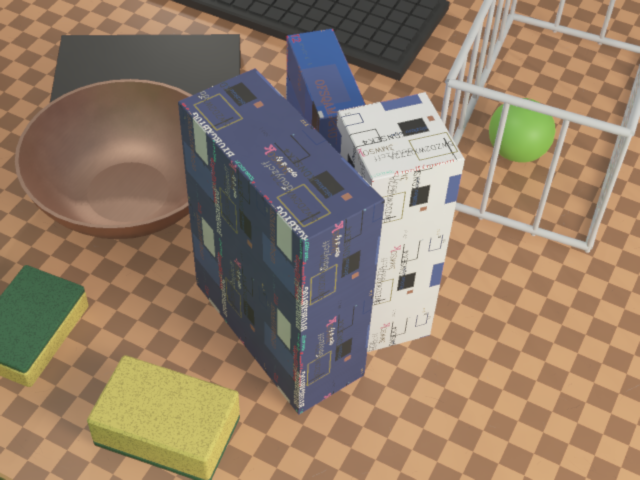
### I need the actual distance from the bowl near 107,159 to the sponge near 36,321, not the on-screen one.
20 centimetres.

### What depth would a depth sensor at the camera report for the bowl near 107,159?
95 centimetres.

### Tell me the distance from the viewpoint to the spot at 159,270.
88 centimetres.

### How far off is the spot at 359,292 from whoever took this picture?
72 centimetres.

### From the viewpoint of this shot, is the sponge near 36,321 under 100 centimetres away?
Yes.

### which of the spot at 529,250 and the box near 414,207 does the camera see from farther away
The spot at 529,250.

